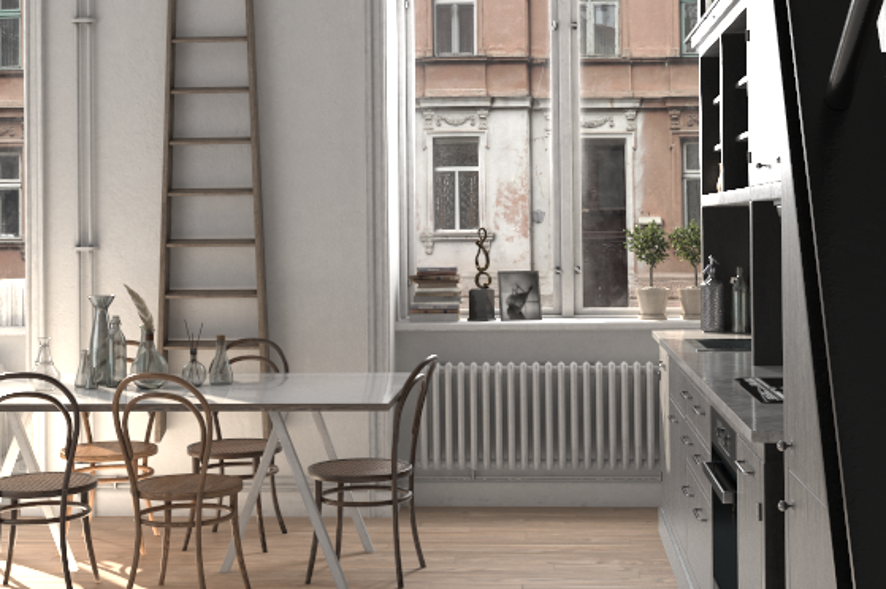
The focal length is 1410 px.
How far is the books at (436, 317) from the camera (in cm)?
735.2
